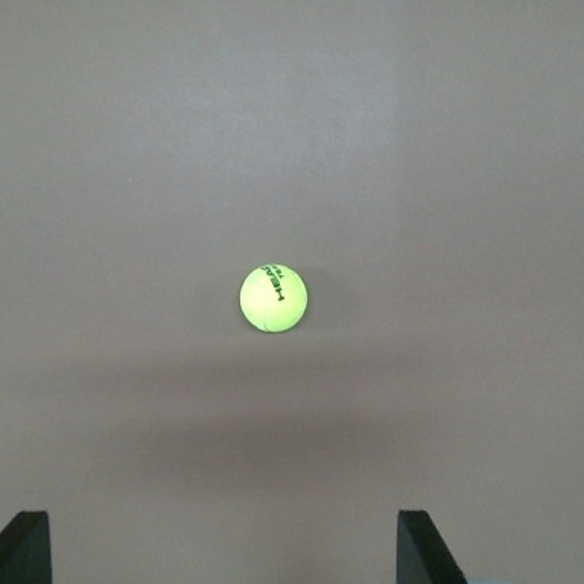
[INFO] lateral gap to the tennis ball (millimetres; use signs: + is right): 20
